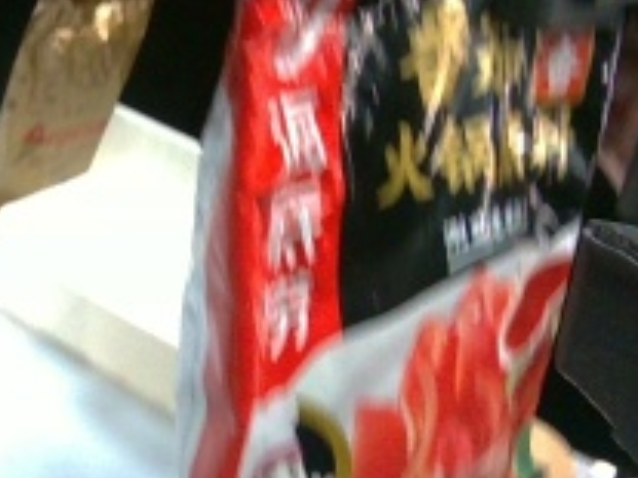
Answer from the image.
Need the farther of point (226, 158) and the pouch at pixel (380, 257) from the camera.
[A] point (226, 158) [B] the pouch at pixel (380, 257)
[B]
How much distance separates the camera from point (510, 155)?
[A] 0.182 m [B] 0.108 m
[A]
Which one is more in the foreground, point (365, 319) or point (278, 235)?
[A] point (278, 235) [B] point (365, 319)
[A]
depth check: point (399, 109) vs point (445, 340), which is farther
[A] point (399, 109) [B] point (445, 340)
[B]
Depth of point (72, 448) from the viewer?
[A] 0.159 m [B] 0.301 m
[B]
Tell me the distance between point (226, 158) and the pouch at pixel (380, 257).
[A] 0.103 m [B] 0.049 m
[B]
